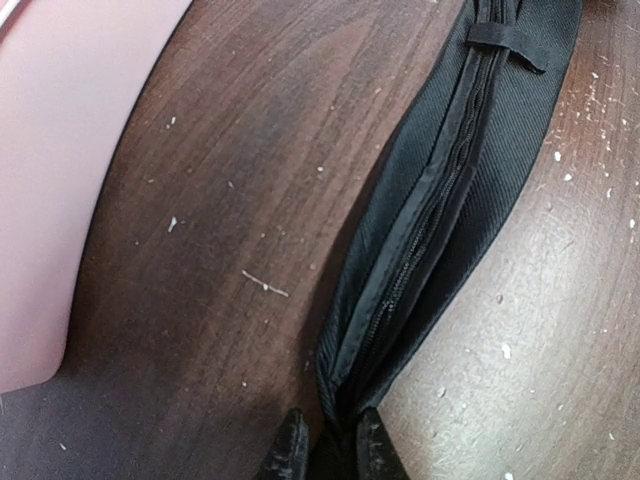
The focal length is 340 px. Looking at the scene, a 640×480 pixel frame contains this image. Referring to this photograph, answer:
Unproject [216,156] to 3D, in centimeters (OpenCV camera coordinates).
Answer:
(-4.4, -3.7, 12.4)

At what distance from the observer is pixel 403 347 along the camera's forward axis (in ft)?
0.34

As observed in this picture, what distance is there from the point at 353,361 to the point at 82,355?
11.4cm

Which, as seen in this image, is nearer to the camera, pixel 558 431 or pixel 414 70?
pixel 558 431

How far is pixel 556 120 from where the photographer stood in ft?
0.39

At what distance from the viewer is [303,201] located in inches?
4.65

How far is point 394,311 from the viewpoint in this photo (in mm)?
109

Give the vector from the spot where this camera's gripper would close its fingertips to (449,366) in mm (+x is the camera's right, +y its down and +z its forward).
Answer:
(40, -14, 11)

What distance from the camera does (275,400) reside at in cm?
10.6

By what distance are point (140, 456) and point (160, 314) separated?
0.06 m

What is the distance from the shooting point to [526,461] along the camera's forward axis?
0.09 meters

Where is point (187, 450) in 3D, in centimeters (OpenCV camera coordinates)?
(-5.3, 7.5, 10.4)

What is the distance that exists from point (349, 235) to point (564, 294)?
3.35 inches

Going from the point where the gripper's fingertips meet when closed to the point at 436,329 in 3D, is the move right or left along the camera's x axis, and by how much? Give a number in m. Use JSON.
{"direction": "right", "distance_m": 0.035}

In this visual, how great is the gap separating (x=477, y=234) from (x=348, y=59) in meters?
0.09

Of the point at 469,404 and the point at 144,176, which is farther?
the point at 144,176

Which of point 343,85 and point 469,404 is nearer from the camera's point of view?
point 469,404

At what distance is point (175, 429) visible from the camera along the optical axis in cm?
10.5

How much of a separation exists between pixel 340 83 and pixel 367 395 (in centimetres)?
11.8

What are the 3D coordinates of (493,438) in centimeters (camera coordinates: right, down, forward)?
(5.9, 6.7, 9.8)

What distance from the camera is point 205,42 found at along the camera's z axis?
0.14 m

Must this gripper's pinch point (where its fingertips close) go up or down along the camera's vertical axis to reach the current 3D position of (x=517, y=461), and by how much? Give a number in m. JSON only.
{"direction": "down", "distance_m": 0.026}

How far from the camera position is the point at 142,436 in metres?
0.10

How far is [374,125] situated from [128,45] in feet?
0.36

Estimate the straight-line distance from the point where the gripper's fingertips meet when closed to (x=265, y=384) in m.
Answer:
0.03
